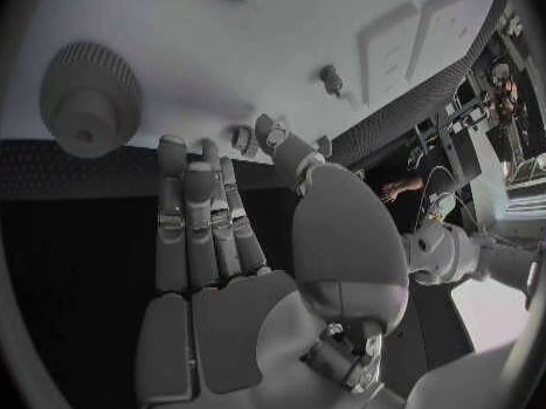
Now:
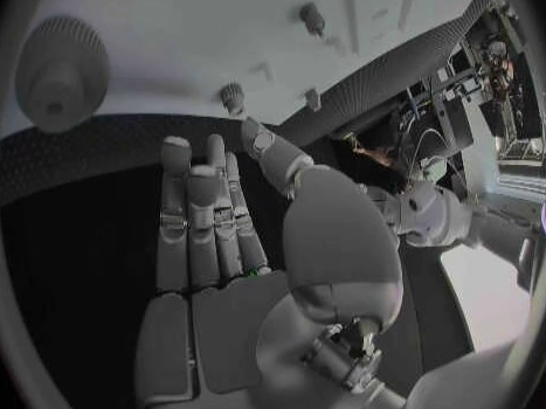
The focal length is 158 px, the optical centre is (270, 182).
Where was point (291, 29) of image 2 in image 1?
[311, 87]
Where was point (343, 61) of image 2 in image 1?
[354, 111]
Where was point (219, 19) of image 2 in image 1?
[249, 78]
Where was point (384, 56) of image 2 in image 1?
[392, 103]
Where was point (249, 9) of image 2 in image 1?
[276, 71]
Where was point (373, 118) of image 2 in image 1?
[381, 156]
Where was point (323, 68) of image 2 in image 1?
[336, 118]
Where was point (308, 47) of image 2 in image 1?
[324, 101]
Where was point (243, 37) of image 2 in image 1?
[268, 95]
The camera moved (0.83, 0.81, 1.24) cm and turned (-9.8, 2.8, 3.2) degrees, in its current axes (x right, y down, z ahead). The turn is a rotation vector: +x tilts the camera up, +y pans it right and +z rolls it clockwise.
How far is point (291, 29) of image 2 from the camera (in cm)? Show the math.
In image 1: (311, 87)
Lens distortion: too large to triangulate
Depth by eye ≈ 10.1 cm
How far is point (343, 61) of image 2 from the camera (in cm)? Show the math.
In image 1: (354, 111)
Lens distortion: too large to triangulate
Depth by eye ≈ 16.9 cm
